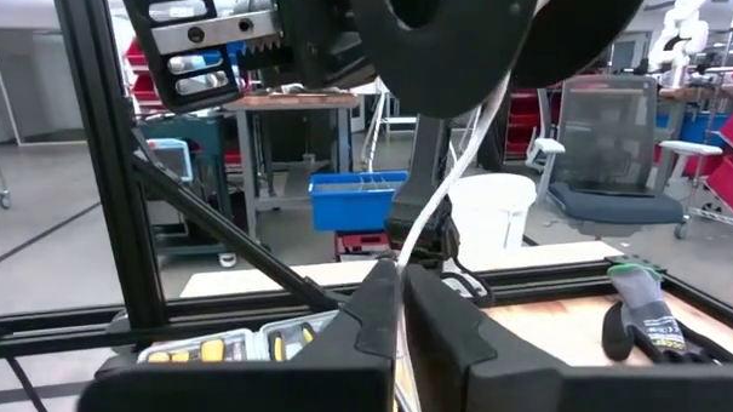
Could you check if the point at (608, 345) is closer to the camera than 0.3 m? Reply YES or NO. NO
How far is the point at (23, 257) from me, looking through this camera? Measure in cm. Maybe 245.9 cm.
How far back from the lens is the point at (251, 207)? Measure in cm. The point at (251, 207) sits about 233.6 cm away.
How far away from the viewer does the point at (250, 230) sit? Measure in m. The camera is 2.335 m from the point at (250, 230).
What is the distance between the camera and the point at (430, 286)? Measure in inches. Roughly 3.5 in.
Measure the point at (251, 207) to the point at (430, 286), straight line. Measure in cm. Somewhere around 235.6 cm.
